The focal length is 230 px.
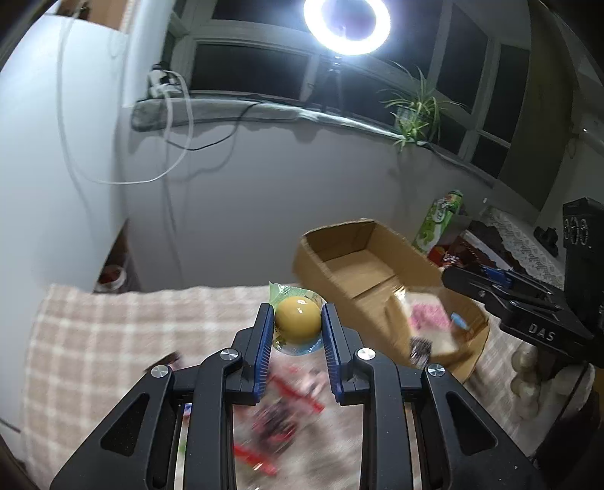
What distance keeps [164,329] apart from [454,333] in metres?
0.333

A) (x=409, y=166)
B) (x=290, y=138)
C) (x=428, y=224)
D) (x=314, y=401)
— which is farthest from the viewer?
(x=428, y=224)

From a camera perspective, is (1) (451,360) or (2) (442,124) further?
(2) (442,124)

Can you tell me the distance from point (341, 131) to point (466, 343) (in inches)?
22.15

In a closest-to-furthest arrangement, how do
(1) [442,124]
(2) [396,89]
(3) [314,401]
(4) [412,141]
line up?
1. (3) [314,401]
2. (4) [412,141]
3. (2) [396,89]
4. (1) [442,124]

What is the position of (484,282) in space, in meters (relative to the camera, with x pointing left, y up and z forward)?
(-0.144, -0.025, 0.136)

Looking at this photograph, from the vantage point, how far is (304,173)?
0.610m

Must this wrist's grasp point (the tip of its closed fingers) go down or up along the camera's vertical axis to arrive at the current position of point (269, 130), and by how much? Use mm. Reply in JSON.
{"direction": "up", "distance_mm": 330}

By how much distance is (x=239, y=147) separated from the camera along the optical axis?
517mm

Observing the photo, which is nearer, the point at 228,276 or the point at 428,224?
the point at 228,276

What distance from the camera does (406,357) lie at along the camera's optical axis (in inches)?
6.77

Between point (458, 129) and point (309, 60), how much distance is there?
4.532 ft

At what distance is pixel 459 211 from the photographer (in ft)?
2.587

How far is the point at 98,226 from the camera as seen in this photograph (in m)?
0.355

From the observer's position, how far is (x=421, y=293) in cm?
27.0

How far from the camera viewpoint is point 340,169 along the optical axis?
0.630 metres

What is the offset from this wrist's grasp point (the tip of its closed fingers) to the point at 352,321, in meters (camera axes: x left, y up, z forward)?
(-0.056, -0.038, 0.097)

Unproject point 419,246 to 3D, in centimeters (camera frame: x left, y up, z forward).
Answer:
(-52.8, 2.1, 90.9)

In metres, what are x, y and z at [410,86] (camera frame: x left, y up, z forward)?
(-0.758, 1.107, 1.130)

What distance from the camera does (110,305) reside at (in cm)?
20.0

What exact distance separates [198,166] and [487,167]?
225.3cm

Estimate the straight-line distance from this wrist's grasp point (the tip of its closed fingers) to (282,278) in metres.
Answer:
0.715

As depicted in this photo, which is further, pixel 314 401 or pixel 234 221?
pixel 234 221

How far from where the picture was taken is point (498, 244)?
0.813 metres

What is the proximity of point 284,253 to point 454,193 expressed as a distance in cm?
73.0

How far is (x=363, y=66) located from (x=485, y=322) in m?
1.430

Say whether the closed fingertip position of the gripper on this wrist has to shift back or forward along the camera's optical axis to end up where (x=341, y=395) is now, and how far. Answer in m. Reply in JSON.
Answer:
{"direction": "back", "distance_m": 0.067}
